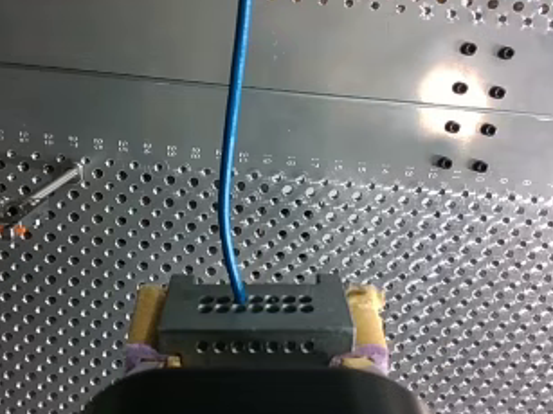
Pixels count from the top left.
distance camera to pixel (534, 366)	0.522 meters
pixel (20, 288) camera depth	0.472 meters
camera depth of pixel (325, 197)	0.465 meters
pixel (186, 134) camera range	0.444 meters
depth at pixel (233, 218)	0.466 meters
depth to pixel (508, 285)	0.499 meters
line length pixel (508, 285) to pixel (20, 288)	0.437 meters
